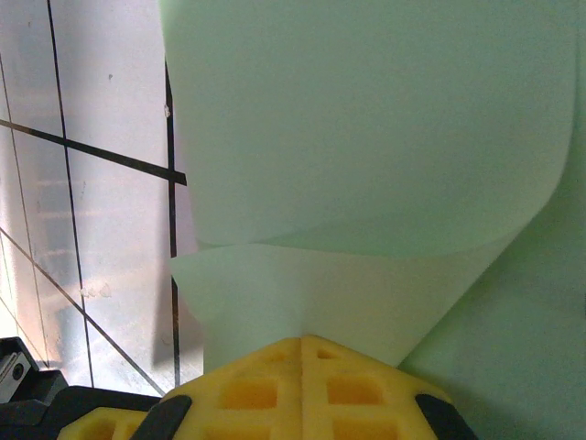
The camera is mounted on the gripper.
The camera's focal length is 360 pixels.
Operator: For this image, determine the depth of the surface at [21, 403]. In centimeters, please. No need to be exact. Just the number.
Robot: 11
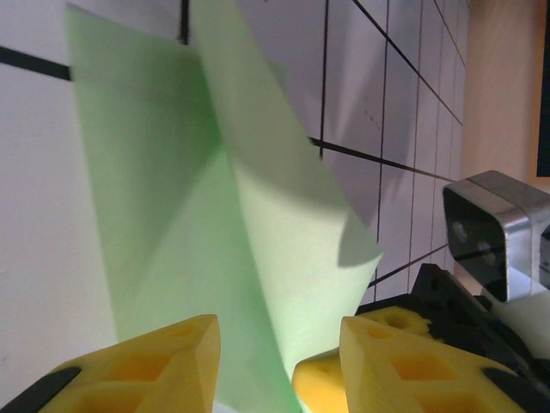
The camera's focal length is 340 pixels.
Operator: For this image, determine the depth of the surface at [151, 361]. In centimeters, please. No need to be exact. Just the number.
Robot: 7
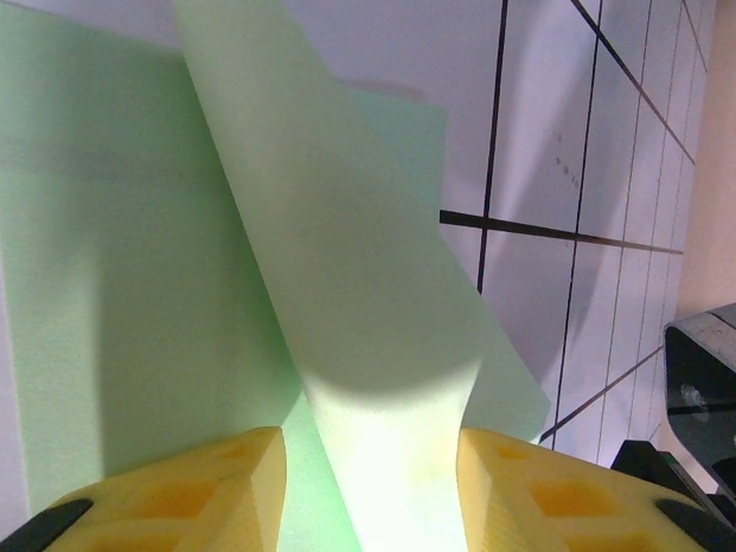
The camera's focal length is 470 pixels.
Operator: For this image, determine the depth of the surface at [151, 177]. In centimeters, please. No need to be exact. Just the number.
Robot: 7
